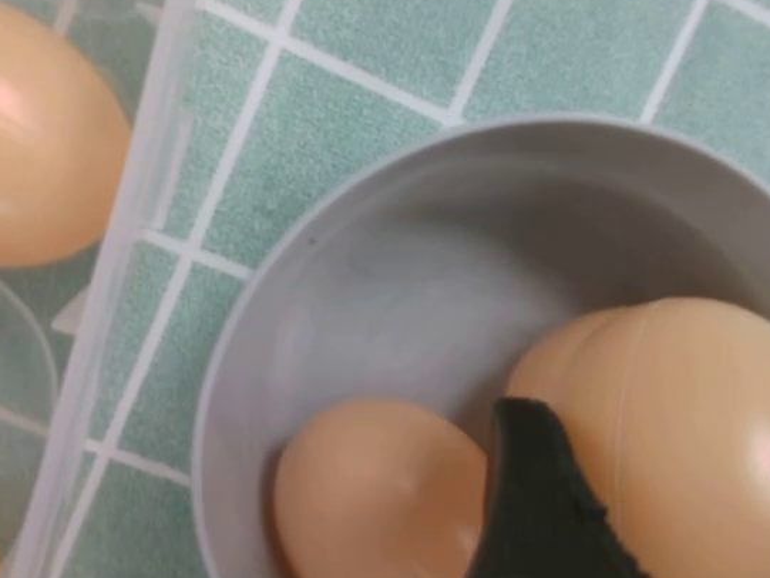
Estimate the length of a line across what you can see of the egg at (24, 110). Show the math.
True size ≈ 4.3 cm
Opposite edges: (24, 14), (24, 265)
Size in pixels = 265 - 14 = 251 px
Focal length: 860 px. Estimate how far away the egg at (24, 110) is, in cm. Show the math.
Depth = focal length × true size / size in pixels = 860 × 4.3 / 251 = 14.7 cm
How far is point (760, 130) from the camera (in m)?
0.19
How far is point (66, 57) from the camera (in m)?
0.15
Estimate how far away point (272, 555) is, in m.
0.17
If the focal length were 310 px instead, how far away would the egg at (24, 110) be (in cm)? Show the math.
Depth = focal length × true size / size in pixels = 310 × 4.3 / 251 = 5.3 cm
